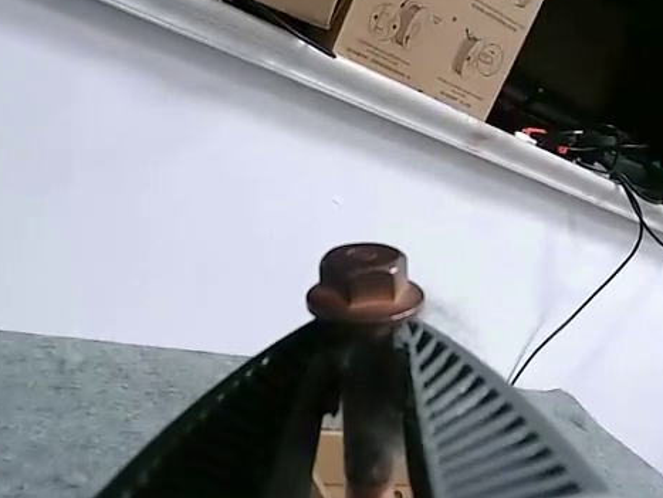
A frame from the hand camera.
Which is closer to where the photo was taken from, the bolt at 362,285 or point 199,324?
The bolt at 362,285.
Please estimate how far the bolt at 362,285 lies from point 428,226.
52.4 centimetres.
Does point 614,319 or point 53,297 sit farther from the camera?
Point 614,319.
depth from camera for point 455,75
58.5 centimetres.
